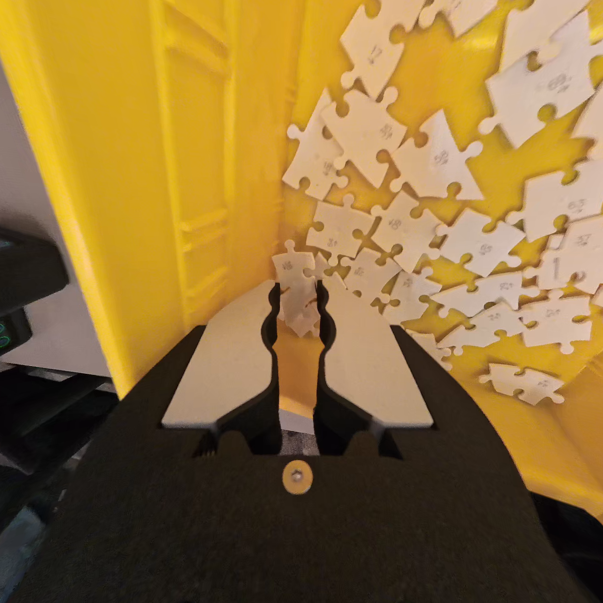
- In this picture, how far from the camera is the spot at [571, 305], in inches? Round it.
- 5 in
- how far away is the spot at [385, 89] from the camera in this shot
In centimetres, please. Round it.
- 10 cm
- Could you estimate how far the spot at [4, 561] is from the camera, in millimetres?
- 1057 mm
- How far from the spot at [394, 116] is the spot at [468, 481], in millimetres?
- 127 mm
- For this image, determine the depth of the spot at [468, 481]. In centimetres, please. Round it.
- 5 cm
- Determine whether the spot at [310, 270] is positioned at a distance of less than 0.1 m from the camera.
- No
